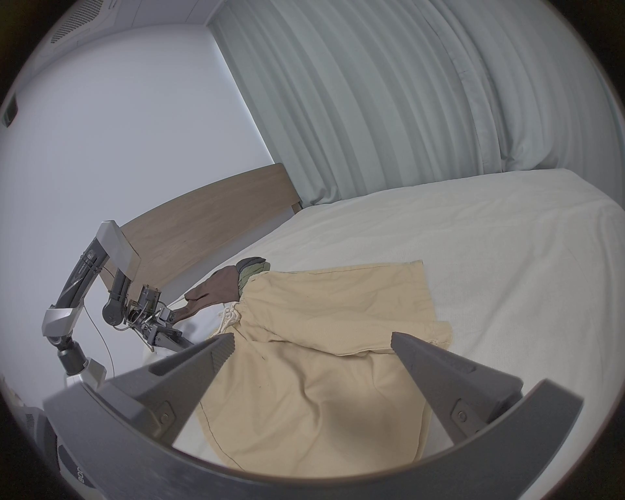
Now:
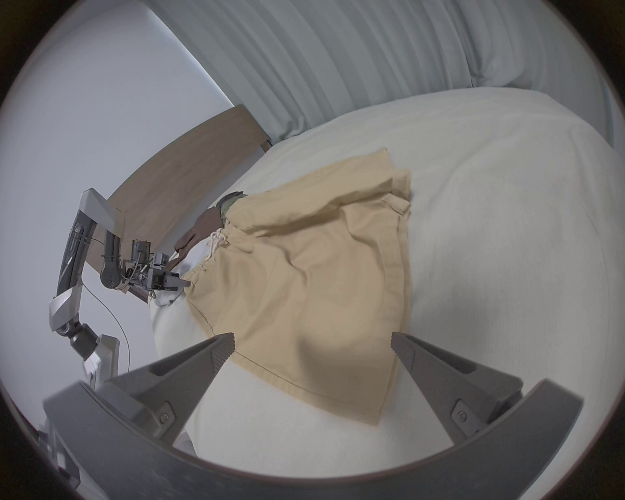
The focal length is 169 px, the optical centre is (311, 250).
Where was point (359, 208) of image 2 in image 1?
[389, 360]
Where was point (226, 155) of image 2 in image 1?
[257, 210]
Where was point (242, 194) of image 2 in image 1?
[265, 264]
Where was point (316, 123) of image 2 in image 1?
[347, 196]
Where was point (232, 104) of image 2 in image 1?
[273, 161]
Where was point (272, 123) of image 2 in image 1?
[306, 187]
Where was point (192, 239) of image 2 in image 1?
[205, 298]
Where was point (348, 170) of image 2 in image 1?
[379, 282]
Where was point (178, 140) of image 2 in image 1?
[216, 184]
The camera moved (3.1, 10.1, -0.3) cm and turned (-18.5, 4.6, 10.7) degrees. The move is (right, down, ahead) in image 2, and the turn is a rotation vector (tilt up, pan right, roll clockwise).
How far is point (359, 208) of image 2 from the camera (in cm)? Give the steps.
Match in image 1: (389, 360)
Lens distortion: too large to triangulate
Estimated depth ≈ 20.0 cm
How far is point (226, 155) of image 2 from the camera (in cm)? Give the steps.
Match in image 1: (257, 210)
Lens distortion: too large to triangulate
Estimated depth ≈ 102.1 cm
